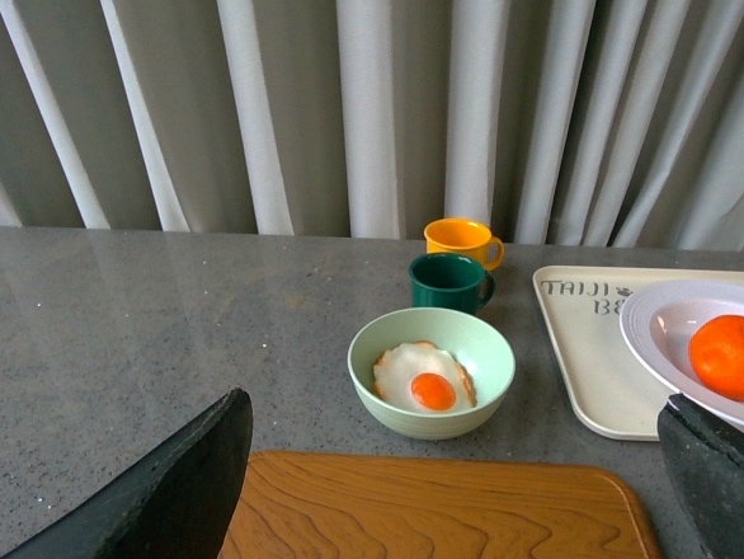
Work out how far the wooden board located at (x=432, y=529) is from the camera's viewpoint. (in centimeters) approximately 31.4 centimetres
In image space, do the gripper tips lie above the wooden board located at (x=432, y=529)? yes
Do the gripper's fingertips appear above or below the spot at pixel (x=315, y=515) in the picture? above
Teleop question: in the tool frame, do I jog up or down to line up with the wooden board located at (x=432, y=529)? down
